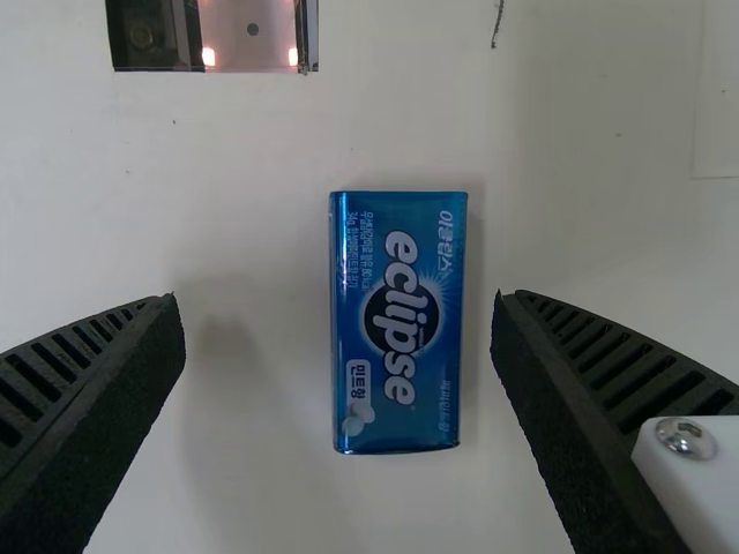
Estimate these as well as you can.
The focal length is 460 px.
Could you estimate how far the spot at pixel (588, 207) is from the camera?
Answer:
It's about 5.8in away.
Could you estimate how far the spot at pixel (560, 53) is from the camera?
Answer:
It's about 5.4in away.
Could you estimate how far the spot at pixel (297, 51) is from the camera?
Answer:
It's about 5.2in away.
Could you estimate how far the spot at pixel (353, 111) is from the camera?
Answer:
It's about 5.4in away.
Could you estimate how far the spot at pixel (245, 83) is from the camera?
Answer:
It's about 5.2in away.
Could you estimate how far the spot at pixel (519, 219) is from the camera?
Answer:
It's about 5.7in away.
